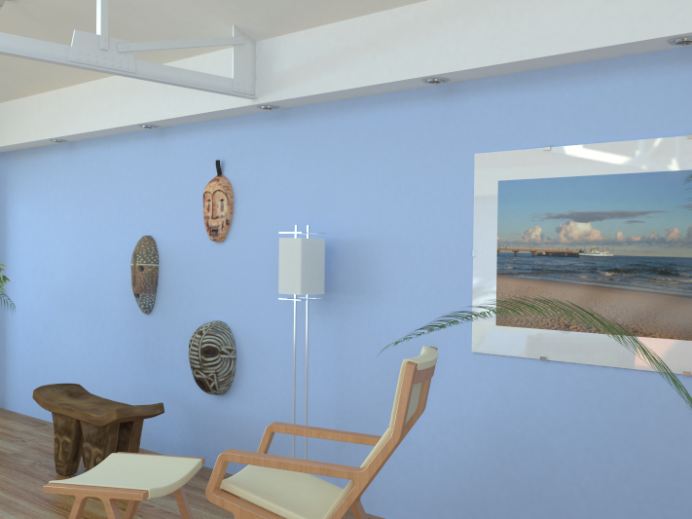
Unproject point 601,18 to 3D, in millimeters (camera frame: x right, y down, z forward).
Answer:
(1014, -952, 3413)

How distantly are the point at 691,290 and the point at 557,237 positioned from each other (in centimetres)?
63

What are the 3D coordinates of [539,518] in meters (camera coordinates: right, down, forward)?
(0.86, 1.16, 3.82)

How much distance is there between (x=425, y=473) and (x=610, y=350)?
120 centimetres

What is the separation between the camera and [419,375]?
3.24 m

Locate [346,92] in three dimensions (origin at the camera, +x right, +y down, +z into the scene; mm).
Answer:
(6, -860, 4449)

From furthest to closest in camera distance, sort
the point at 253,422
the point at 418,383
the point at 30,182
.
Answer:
the point at 30,182, the point at 253,422, the point at 418,383

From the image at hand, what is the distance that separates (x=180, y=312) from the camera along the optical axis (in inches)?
224

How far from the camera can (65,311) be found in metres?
6.72

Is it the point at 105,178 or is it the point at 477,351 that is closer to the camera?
the point at 477,351

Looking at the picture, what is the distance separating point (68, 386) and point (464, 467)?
2828 millimetres

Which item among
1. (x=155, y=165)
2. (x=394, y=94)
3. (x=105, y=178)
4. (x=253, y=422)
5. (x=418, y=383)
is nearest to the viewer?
(x=418, y=383)

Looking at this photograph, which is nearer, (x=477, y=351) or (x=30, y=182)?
(x=477, y=351)

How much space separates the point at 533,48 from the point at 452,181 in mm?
794

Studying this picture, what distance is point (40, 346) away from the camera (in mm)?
7007

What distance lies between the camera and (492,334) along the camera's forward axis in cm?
399

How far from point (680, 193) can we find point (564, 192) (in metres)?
0.52

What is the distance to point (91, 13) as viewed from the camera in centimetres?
508

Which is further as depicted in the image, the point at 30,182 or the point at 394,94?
the point at 30,182

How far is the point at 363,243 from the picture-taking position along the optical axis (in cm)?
456

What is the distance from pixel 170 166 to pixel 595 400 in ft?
10.8

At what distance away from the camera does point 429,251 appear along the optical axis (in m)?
4.26

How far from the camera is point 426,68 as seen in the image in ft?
13.2
